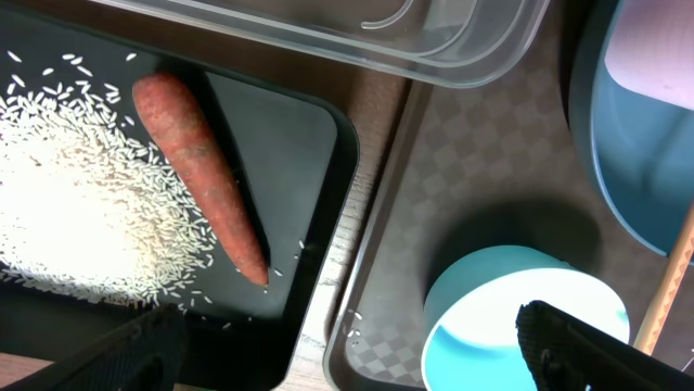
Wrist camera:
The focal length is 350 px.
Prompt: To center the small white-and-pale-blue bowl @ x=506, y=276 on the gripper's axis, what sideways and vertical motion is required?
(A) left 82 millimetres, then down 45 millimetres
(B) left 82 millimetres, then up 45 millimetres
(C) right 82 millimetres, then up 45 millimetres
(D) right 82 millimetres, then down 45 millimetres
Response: (D)

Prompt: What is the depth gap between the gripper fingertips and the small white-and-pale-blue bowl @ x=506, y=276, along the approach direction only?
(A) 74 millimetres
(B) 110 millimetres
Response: (A)

